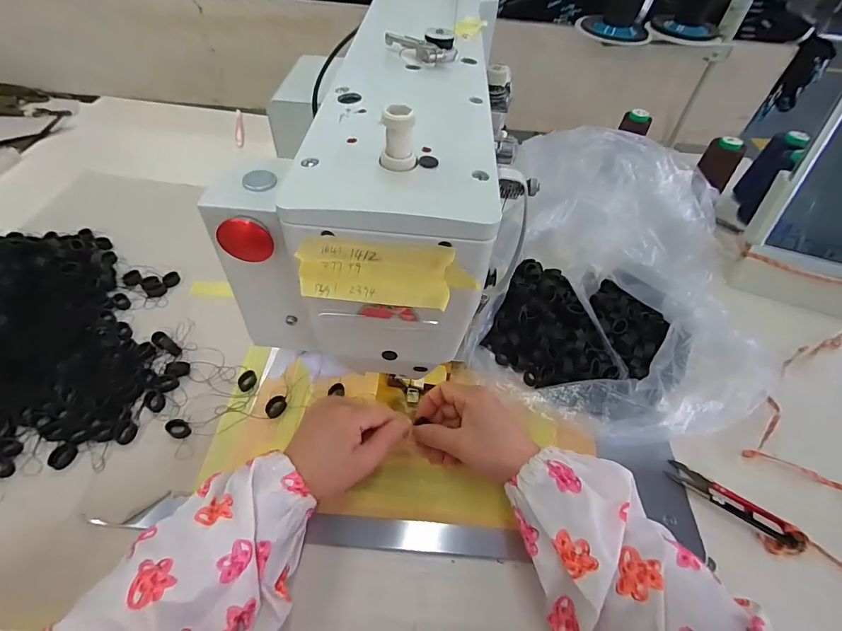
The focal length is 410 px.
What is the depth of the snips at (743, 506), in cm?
36.7
